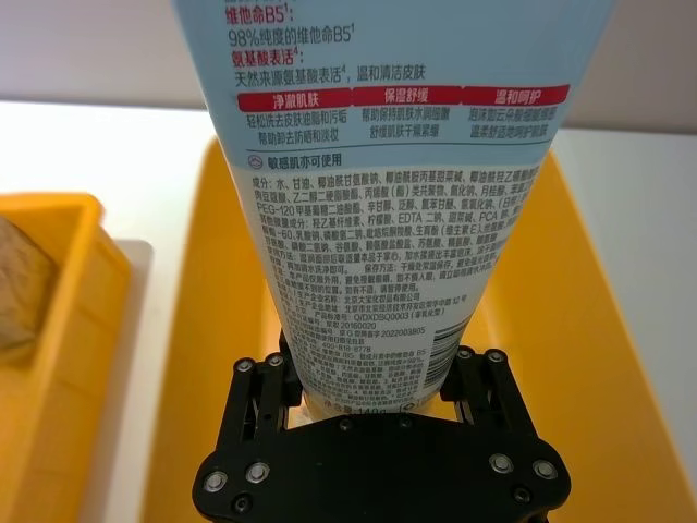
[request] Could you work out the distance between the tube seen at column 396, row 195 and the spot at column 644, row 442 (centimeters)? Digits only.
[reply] 19
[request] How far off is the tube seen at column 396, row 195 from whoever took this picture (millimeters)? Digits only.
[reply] 80
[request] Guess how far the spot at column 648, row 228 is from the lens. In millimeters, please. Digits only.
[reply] 370
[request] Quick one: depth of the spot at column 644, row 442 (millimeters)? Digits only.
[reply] 193
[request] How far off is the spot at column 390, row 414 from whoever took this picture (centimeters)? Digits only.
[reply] 12
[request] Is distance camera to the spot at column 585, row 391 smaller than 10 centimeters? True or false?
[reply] false
